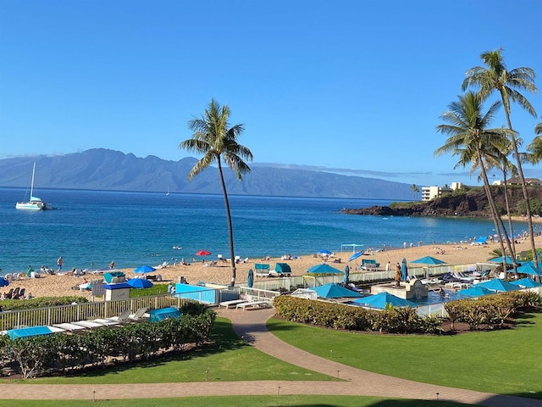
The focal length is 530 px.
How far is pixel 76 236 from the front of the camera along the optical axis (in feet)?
246

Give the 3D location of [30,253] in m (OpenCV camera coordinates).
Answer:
(-25.07, 5.26, 55.38)

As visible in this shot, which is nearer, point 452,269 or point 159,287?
point 159,287

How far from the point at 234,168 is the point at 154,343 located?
628 inches

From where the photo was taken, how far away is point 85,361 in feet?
45.5

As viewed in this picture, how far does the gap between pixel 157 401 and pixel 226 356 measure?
4.43 m

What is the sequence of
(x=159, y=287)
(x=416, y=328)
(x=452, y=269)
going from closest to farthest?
1. (x=416, y=328)
2. (x=159, y=287)
3. (x=452, y=269)

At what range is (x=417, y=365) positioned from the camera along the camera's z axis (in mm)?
14609

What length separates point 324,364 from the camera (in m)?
14.5

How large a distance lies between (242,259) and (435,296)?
30.4 meters

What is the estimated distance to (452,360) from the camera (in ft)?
49.7

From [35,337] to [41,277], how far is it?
96.4 ft

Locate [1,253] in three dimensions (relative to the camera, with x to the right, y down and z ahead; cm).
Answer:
(-2758, 515, 5422)

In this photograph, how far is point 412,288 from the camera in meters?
26.2

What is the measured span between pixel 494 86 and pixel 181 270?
28.7 meters

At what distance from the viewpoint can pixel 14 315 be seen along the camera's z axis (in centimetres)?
1723

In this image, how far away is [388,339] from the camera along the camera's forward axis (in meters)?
17.8

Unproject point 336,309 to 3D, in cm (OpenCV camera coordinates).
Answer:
(238, 386, 1923)

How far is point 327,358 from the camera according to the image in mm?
15211

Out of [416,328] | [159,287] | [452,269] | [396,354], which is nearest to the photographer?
[396,354]

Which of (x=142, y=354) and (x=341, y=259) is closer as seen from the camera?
(x=142, y=354)

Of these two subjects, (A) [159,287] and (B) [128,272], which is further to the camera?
(B) [128,272]

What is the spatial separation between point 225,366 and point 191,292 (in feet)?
29.5
